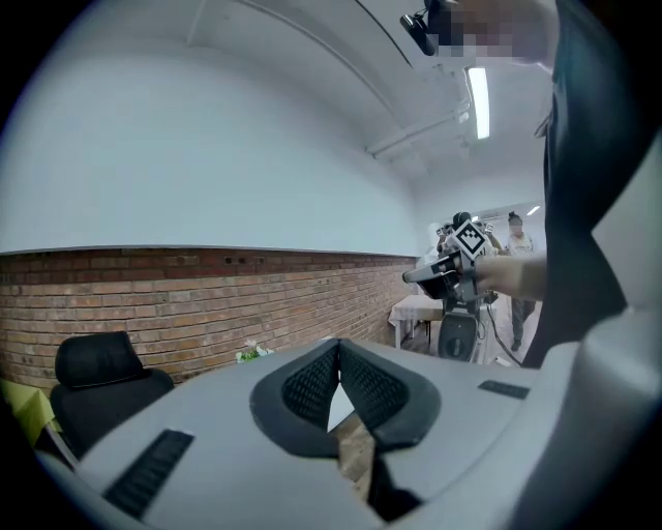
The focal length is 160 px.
1. Does the spot at pixel (460,166) appear closer to the camera than the spot at pixel (365,122) in this picture?
no
2. Checking: how far is the spot at pixel (404,178) from my camera right now?
2.76 meters
3. Between the spot at pixel (246,313) and the spot at pixel (369,153), what's closest to the camera?
the spot at pixel (246,313)
4. Say the depth of the spot at pixel (269,332).
0.89 meters
5. How far away does the spot at pixel (252,138) sit from the point where this was shot?
0.74 meters
